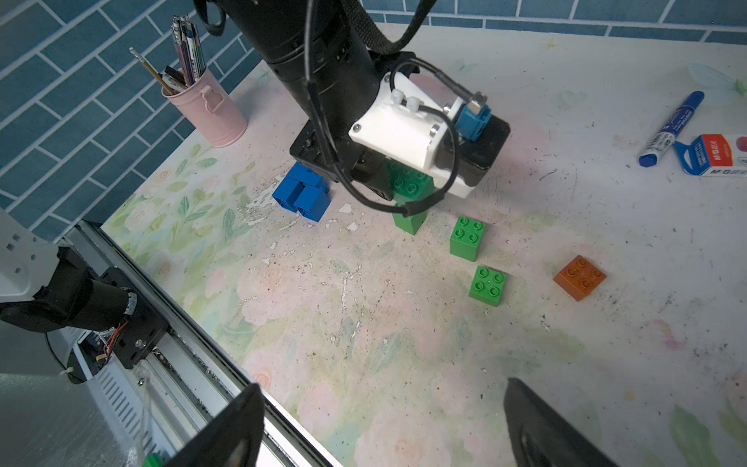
Prompt: Is the gap between the fingertips and the orange square brick located at x=579, y=278 smaller than 50 centimeters?
Response: Yes.

Prompt: Is the gap between the fingertips and the green square located at x=486, y=290 smaller than 10 centimeters?
Response: No.

